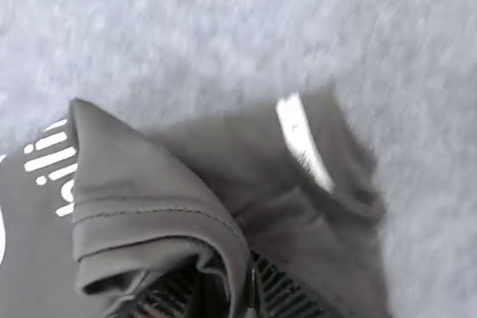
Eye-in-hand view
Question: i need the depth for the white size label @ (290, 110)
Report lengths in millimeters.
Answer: 192

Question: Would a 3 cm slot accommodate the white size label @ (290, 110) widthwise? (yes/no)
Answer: Yes.

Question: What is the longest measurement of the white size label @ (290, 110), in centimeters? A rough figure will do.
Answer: 5

